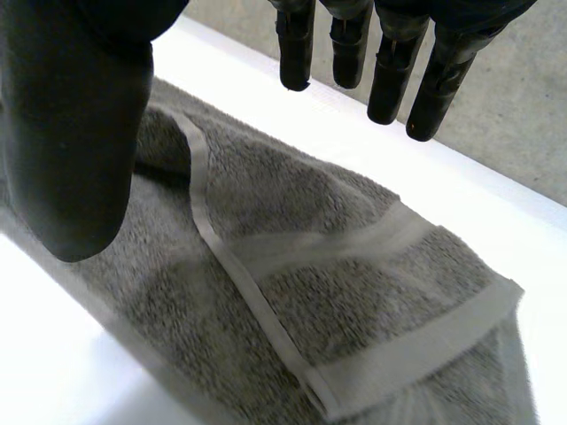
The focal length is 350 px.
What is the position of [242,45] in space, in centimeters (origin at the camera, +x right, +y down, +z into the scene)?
(-8.5, -36.8, 77.9)

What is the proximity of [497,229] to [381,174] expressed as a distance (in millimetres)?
177

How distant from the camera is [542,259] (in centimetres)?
45.8

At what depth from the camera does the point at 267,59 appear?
748mm

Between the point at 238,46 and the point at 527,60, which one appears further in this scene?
the point at 238,46

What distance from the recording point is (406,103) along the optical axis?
2.166 ft

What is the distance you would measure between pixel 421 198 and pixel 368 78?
30.9 centimetres

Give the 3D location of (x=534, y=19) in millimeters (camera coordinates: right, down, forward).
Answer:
(390, -291, 530)

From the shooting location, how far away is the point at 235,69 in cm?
64.7

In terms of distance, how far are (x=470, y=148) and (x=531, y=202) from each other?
13.4 cm

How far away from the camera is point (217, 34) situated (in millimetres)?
804

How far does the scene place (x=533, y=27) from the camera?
0.534 metres

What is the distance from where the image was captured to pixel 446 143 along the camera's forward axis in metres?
0.644

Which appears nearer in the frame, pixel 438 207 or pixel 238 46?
pixel 438 207

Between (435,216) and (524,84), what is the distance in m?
0.295

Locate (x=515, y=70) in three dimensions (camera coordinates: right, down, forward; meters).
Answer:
(0.381, -0.226, 0.561)

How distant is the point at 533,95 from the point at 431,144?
0.169 meters

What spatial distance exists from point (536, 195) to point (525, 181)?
2.8cm

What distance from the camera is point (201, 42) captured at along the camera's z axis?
0.725 metres

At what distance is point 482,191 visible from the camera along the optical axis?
550 mm
